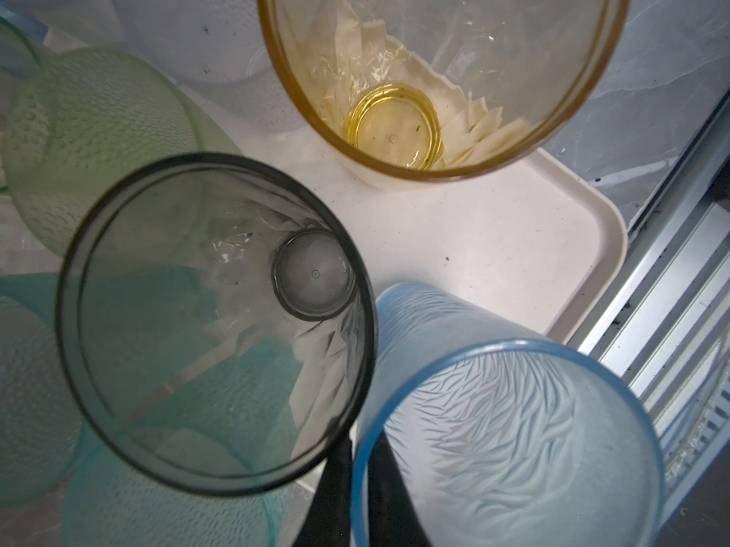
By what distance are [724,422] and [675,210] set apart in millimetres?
153

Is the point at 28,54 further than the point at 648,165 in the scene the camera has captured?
No

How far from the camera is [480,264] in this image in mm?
215

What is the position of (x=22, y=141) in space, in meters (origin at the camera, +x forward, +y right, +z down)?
(0.112, -0.128, -0.046)

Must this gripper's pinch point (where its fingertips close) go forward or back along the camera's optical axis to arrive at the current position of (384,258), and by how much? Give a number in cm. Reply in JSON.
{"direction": "forward", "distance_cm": 12.1}

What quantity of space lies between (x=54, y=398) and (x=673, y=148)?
0.355 meters

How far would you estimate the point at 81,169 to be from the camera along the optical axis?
0.370 feet

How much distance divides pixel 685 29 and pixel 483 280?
195 mm

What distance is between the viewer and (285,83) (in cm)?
7.0

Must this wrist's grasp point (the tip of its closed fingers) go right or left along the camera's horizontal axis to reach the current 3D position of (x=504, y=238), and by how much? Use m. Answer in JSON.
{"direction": "right", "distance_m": 0.098}

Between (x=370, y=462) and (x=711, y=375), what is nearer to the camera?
(x=370, y=462)

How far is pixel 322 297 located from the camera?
21.9 centimetres

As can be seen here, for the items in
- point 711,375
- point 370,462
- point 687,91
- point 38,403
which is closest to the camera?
point 370,462

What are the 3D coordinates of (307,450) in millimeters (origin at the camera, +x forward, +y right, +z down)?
(88, -17, 47)

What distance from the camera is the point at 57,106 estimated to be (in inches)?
4.34

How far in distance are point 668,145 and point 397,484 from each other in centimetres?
27.1

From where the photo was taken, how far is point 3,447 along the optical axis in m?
0.111

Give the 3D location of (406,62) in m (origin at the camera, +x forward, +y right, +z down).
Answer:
(0.196, 0.027, -0.127)

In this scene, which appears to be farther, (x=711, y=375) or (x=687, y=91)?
(x=711, y=375)

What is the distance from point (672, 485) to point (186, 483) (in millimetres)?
335

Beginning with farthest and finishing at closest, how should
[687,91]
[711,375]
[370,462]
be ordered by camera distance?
[711,375]
[687,91]
[370,462]

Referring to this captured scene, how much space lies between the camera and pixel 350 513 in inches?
2.78

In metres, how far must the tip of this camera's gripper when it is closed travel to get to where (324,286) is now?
0.132

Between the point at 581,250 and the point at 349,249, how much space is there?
206mm

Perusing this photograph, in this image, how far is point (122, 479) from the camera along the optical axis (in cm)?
11.3

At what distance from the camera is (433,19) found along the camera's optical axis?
0.198 meters

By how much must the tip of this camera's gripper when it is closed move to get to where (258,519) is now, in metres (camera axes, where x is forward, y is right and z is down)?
(0.021, -0.038, 0.037)
